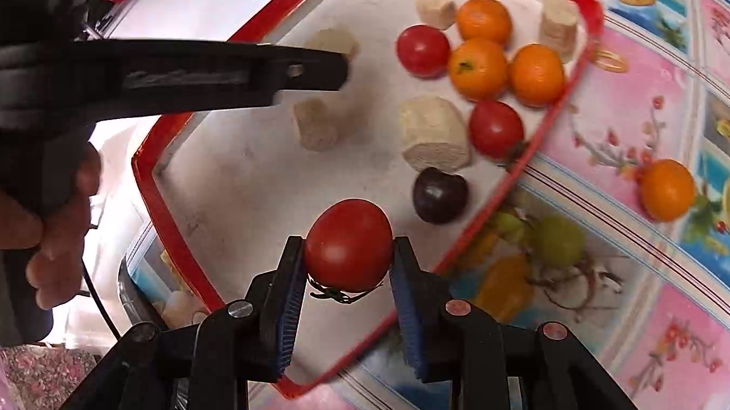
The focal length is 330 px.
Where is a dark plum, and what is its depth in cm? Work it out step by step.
Position in the image: (439, 196)
Opposite edges: (412, 189), (467, 207)
Size in the image = √((467 − 412)² + (207 − 189)²) = 58 px
Physical size ≈ 2.8 cm
Depth = focal length × physical size / size in the image = 330 × 2.8 / 58 = 15.9 cm
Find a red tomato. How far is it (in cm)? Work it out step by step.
Position in the image: (349, 245)
Opposite edges: (304, 251), (392, 251)
Size in the image = 392 − 304 = 88 px
Physical size ≈ 3.0 cm
Depth = focal length × physical size / size in the image = 330 × 3.0 / 88 = 11.2 cm
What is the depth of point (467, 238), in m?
0.136
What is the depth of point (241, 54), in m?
0.080
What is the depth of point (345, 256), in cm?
10.2
